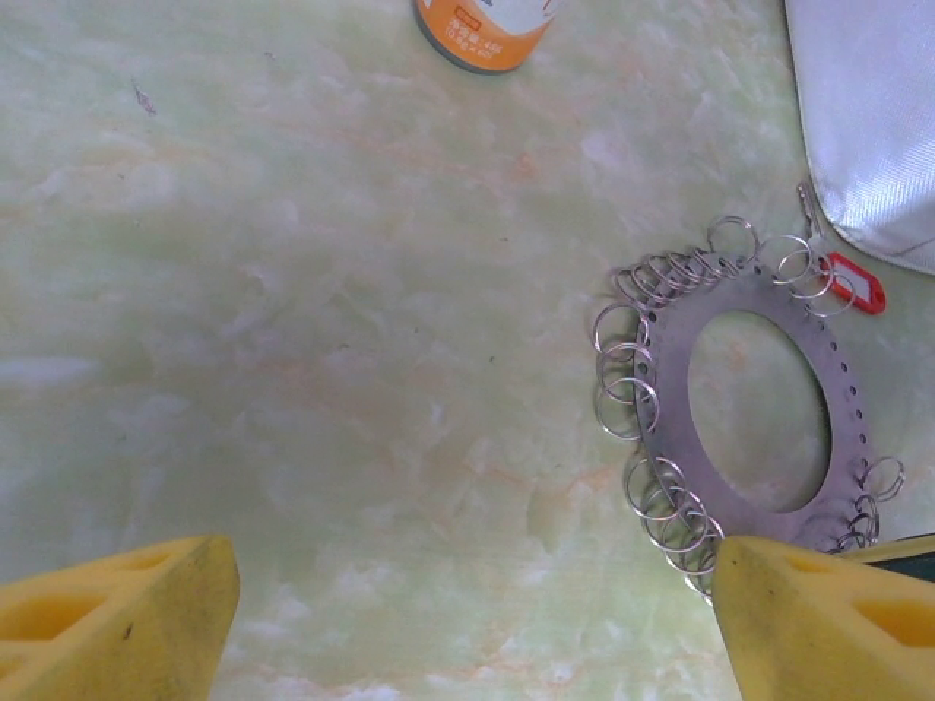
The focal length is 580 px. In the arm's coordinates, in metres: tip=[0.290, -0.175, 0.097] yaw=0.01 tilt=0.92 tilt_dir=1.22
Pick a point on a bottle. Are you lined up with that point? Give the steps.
Bottle: at (485, 37)
Going straight down, the gripper lands at: (354, 534)
Offset right in the picture ≈ 0.028 m
Offset up in the picture ≈ 0.175 m
Picture right, in the arm's axes = (cos(yaw), sin(yaw)) = (cos(0.01), sin(0.01)) = (1.000, 0.010)
Picture up, in the arm's axes = (-sin(yaw), cos(yaw)) = (-0.010, 1.000)
Move = offset right × picture right + offset up × picture up = 0.028 × (1.000, 0.010) + 0.175 × (-0.010, 1.000) = (0.026, 0.175) m
New position = tip + move = (0.290, -0.175) + (0.026, 0.175) = (0.316, 0.000) m
Length of the move = √(0.026² + 0.175²) = 0.177 m
Lined up (within 0.02 m)? 0.177 ≥ 0.02, so no
